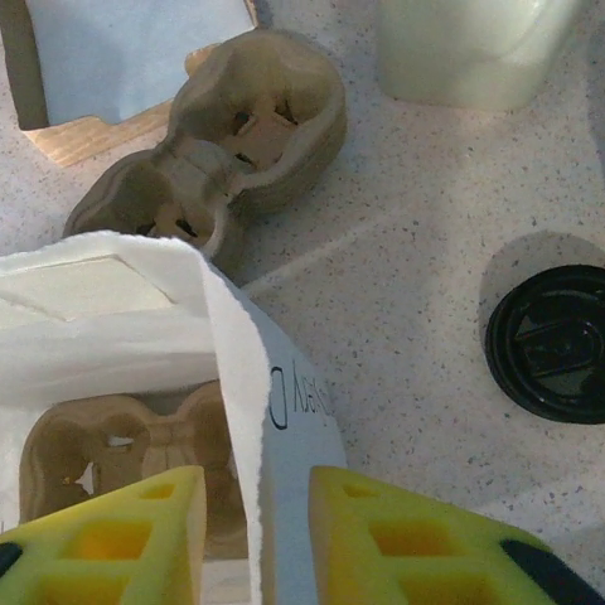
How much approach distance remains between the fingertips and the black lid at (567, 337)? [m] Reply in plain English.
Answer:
The axial distance from the jaws to the black lid at (567, 337) is 0.184 m.
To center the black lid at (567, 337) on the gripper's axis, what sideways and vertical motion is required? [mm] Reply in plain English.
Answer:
To center the black lid at (567, 337) on the tool axis, the gripper moves 186 mm right and 71 mm down.
